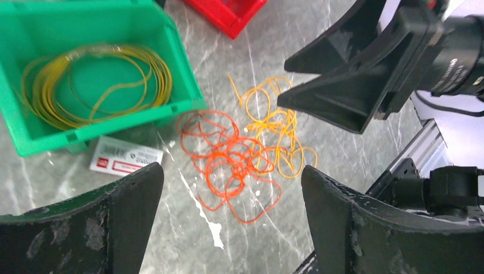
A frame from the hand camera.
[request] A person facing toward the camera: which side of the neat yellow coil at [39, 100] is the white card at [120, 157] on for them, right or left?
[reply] left
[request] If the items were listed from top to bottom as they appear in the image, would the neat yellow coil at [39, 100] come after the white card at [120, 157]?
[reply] no
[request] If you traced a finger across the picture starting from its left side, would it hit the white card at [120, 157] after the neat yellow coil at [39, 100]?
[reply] yes
